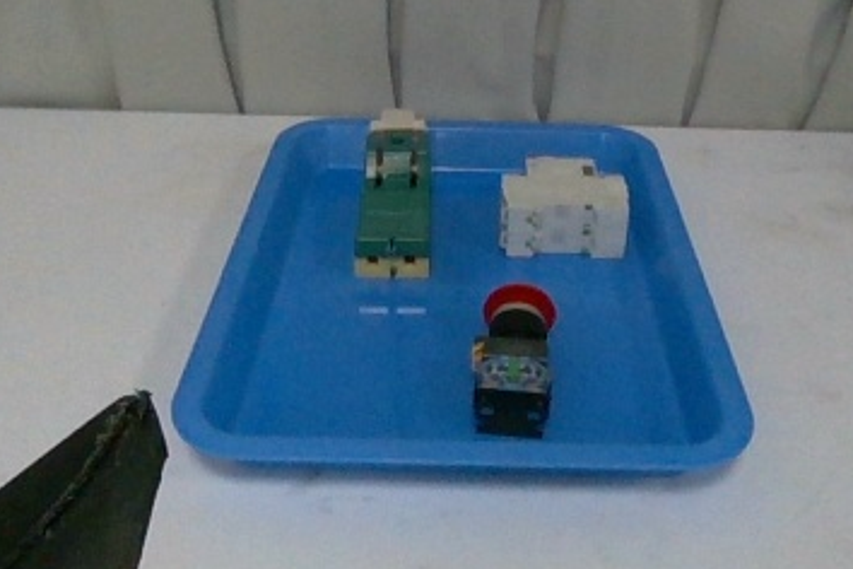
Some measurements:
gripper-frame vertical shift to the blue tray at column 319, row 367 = down: 26 cm
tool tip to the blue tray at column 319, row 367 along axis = 31 cm
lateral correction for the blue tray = left: 8 cm
